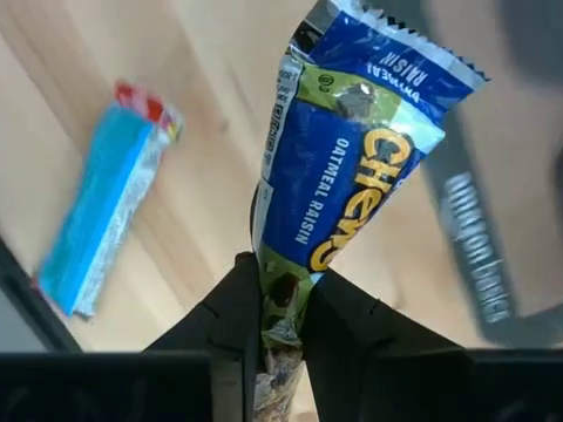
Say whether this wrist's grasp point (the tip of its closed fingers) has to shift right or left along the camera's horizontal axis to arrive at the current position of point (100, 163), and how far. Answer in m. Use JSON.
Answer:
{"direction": "left", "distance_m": 0.083}

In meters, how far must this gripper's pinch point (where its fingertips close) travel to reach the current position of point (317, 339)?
0.028

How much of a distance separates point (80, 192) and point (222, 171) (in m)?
0.068

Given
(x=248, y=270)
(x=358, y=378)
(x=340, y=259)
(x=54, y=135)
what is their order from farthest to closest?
(x=340, y=259) > (x=54, y=135) > (x=248, y=270) > (x=358, y=378)

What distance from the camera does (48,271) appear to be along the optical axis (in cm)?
19.1

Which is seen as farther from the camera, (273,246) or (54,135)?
(54,135)

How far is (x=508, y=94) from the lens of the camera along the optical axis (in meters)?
0.186

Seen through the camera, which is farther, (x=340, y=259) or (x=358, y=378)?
(x=340, y=259)

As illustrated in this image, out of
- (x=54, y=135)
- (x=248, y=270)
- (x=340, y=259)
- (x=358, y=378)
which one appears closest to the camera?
(x=358, y=378)

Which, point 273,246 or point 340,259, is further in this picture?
point 340,259

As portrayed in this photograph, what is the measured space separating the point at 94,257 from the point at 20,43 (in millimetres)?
105

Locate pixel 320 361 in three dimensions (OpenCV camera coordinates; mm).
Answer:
(8, 32, 83)

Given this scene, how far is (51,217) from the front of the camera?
7.56 inches

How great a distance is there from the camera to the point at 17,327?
21.3 cm

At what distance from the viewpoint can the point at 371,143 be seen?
7.1 centimetres

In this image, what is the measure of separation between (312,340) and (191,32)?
0.145m

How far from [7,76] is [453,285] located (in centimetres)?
25.2

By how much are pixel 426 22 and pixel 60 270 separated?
212 mm

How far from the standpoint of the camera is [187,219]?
7.79 inches

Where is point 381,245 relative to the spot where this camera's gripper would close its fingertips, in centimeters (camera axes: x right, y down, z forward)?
(5.2, 0.1, 9.9)

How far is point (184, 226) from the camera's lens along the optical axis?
199 mm

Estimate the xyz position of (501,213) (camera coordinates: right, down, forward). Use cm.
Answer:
(11.2, 0.1, 20.5)

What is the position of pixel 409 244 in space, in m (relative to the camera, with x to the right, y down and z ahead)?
(0.068, 0.018, 0.209)

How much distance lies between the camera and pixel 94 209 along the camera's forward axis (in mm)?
171

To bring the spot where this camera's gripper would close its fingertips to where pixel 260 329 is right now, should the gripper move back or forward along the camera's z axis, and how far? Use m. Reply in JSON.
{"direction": "back", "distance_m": 0.028}

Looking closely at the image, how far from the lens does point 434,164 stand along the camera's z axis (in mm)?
196

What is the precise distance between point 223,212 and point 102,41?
9.8 centimetres
